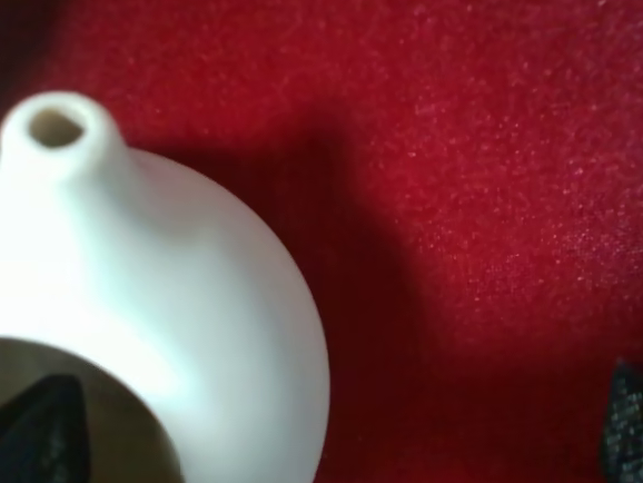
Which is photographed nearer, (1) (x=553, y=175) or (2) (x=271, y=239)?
(2) (x=271, y=239)

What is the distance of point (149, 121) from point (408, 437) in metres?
0.092

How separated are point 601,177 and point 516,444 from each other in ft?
0.214

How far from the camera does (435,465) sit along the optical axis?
0.528ft

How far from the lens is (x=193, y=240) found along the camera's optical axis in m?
0.094

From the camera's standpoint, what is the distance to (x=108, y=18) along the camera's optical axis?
0.131 metres

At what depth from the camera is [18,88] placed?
135mm

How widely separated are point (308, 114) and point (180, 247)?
0.054 m

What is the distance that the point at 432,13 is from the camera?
5.16 inches

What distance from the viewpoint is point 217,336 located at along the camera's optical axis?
0.299 feet

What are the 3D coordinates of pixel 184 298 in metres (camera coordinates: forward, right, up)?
(0.089, -0.018, -0.008)

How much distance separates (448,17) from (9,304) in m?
0.094

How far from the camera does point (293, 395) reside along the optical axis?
101 millimetres

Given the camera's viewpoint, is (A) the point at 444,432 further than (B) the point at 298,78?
Yes

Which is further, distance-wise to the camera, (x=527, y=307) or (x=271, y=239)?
(x=527, y=307)

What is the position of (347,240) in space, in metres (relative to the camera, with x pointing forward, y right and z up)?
(0.144, 0.006, 0.000)

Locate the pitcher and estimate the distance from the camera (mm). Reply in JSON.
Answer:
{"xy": [189, 277], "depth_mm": 91}

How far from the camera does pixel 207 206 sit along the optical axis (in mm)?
102
